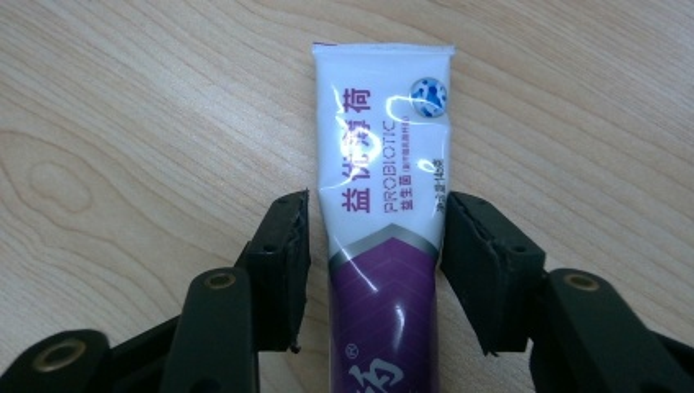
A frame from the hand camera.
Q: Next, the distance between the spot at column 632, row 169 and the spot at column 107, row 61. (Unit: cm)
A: 19.1 centimeters or so.
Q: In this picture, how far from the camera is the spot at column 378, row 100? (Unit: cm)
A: Approximately 9.2 centimeters.
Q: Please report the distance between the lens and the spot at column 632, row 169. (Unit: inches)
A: I'd estimate 4.8 inches.
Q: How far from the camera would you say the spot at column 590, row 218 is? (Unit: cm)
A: The spot at column 590, row 218 sits about 11.8 centimeters away.
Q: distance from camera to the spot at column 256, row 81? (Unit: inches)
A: The spot at column 256, row 81 sits about 5.0 inches away.
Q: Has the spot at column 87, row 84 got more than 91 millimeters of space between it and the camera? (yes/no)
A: yes
